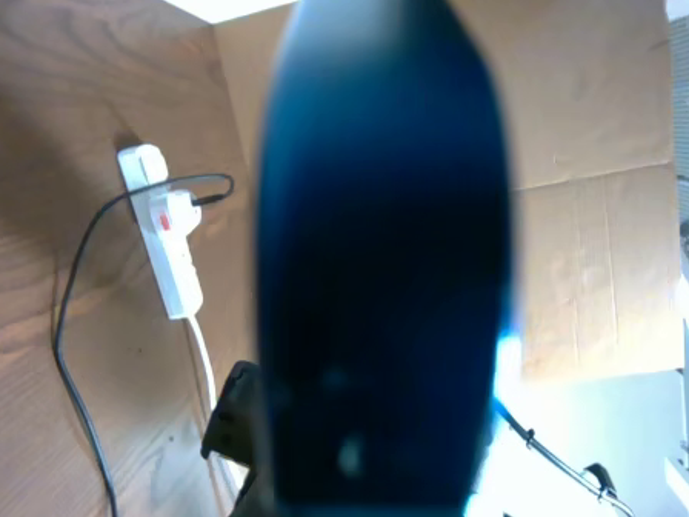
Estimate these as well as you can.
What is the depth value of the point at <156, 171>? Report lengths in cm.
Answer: 57.2 centimeters
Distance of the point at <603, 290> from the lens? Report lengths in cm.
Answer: 91.4 centimeters
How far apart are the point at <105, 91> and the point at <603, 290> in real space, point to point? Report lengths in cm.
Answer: 86.2 centimeters
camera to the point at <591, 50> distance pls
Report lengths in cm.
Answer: 80.3 centimeters
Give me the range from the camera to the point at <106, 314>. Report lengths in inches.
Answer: 19.3 inches
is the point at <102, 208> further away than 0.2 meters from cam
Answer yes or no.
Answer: yes
